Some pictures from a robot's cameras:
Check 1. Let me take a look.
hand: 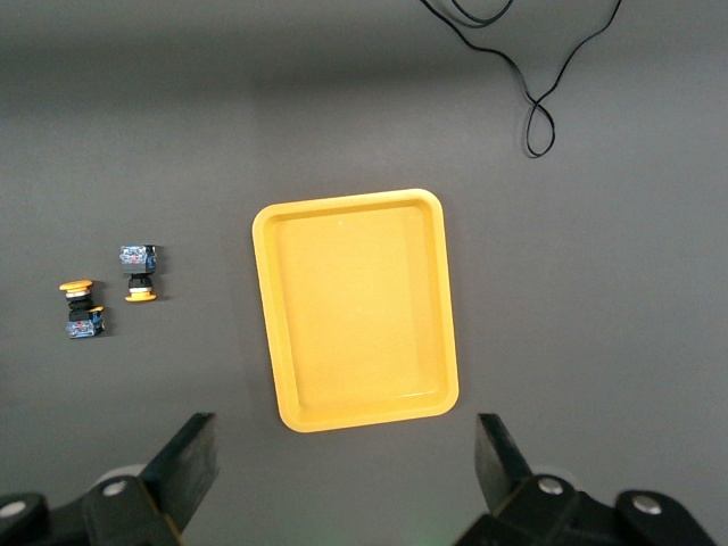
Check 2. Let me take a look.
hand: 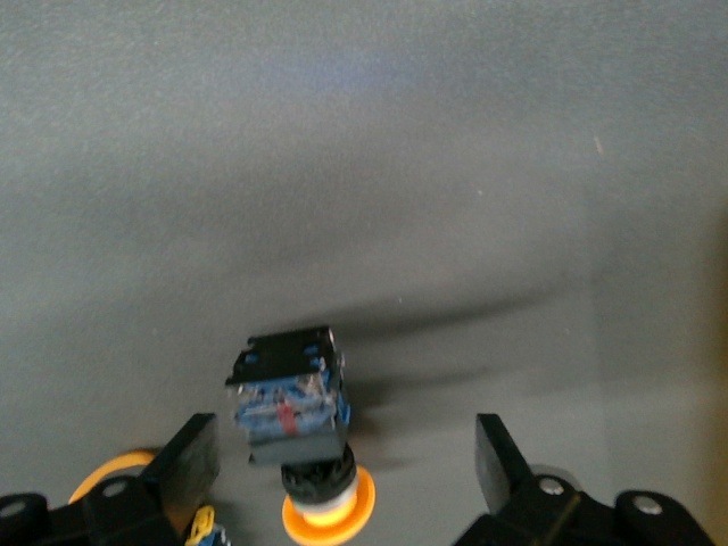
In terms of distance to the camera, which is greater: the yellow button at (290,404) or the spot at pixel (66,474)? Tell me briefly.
My answer is the spot at pixel (66,474).
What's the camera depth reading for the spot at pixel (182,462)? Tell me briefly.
The depth is 12.5cm.
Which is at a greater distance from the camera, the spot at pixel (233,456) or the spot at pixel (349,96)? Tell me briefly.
I'd go with the spot at pixel (233,456).
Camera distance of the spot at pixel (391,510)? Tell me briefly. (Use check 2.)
I'd estimate 21.7cm.
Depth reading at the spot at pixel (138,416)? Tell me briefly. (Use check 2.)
It's about 19.2cm away.
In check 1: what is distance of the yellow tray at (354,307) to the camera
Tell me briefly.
Roughly 65.4cm.
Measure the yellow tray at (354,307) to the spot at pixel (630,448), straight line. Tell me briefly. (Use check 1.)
I'd say 50.5cm.
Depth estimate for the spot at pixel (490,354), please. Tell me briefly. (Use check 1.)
Around 67.5cm.
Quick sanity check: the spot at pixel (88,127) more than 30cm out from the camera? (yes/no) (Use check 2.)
no
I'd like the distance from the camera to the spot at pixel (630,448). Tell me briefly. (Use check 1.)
The depth is 70.5cm.
